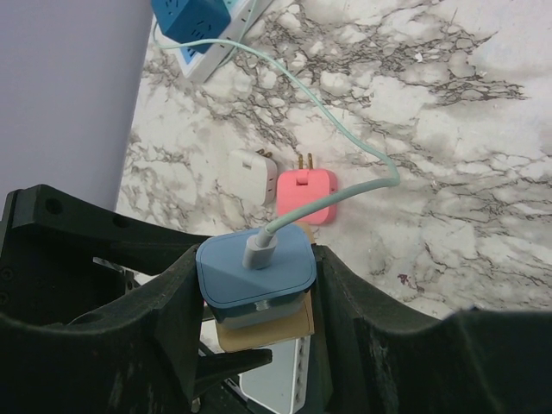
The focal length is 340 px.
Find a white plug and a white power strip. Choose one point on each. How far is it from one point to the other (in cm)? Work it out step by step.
White plug: pixel (254, 172), depth ≈ 37.9 cm
White power strip: pixel (198, 66), depth ≈ 43.8 cm
Offset in the image plane ≈ 16.4 cm
Depth offset = 43.8 − 37.9 = 5.9 cm
Total distance = √(offset in the image plane² + depth offset²) = √(16.4² + 5.9²) = 17.4 cm
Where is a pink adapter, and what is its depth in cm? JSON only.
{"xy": [304, 185], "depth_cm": 35.0}
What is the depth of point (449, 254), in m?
0.279
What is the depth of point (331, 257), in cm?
12.4
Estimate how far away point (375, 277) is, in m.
0.318
